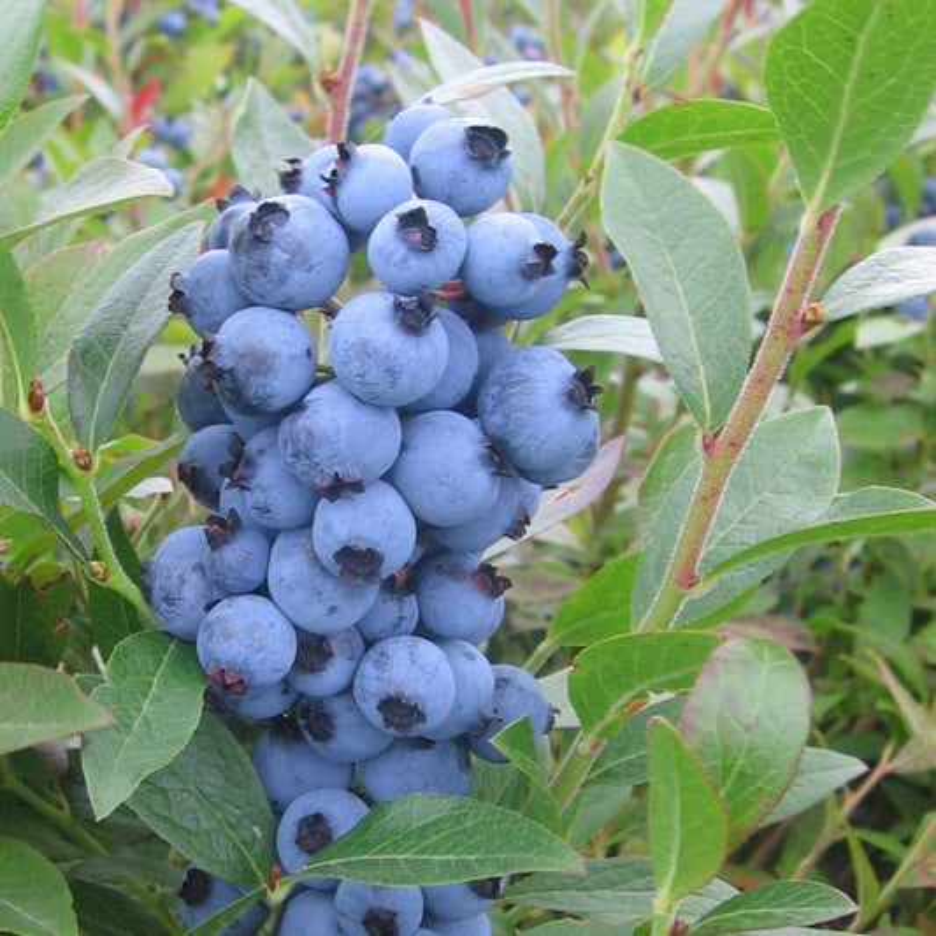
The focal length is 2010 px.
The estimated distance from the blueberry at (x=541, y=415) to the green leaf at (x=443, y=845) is 38 mm.
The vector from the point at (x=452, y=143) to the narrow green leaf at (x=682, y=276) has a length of 24 mm.
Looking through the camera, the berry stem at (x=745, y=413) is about 175 mm away.
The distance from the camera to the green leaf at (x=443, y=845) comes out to 173 mm.
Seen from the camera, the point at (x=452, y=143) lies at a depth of 179 mm.
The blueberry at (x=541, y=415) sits 173 mm from the camera.
